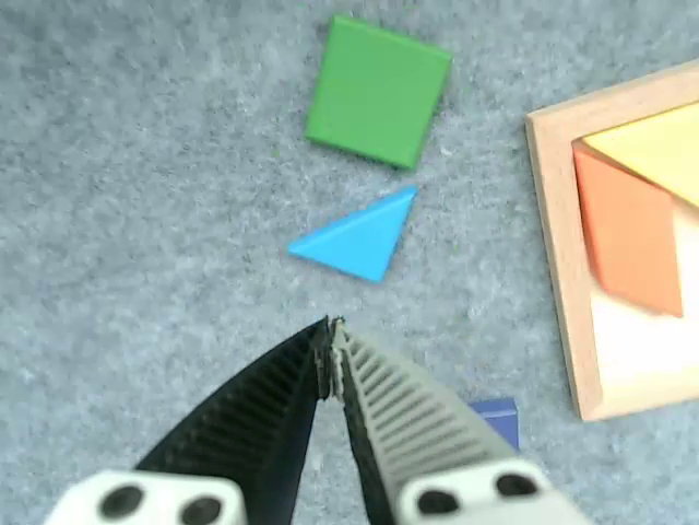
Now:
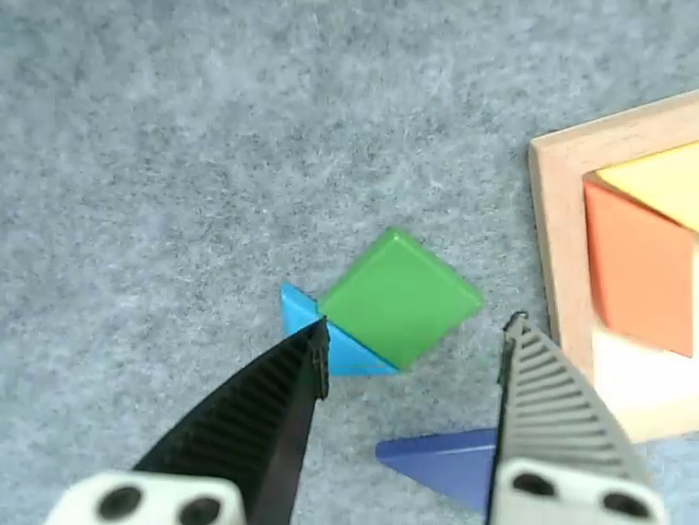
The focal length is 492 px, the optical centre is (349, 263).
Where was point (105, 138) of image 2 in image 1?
[179, 114]
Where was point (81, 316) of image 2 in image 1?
[146, 277]
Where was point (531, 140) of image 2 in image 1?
[527, 114]
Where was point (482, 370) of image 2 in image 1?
[493, 334]
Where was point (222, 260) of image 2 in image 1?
[268, 224]
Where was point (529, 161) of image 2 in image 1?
[526, 132]
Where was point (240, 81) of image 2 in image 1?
[290, 66]
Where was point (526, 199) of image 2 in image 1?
[526, 167]
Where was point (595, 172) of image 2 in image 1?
[582, 139]
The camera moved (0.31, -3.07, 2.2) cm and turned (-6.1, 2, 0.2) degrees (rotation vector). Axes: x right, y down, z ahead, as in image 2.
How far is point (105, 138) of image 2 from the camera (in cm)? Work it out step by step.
In image 1: (179, 114)
Lens distortion: small
With the camera's turn undone = (179, 114) rotated by (6.1, -2, -0.2) degrees = (152, 53)
Parallax in y = 53 − 138 = -85 px
Pixels from centre = 53 − 263 = -210 px
Depth = (focal length × move down − pixels from centre × move ahead) ÷ parallax = (492 × (-3.07) − (-210) × 2.2) ÷ (-85) = (-1510.44 − (-462)) ÷ (-85) = -1048.44 ÷ (-85) = 12.3 cm
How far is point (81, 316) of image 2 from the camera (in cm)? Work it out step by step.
In image 1: (146, 277)
Lens distortion: small
With the camera's turn undone = (146, 277) rotated by (6.1, -2, -0.2) degrees = (125, 225)
Parallax in y = 225 − 316 = -91 px
Pixels from centre = 225 − 263 = -38 px
Depth = (focal length × move down − pixels from centre × move ahead) ÷ parallax = (492 × (-3.07) − (-38) × 2.2) ÷ (-91) = (-1510.44 − (-83.6)) ÷ (-91) = -1426.84 ÷ (-91) = 15.7 cm
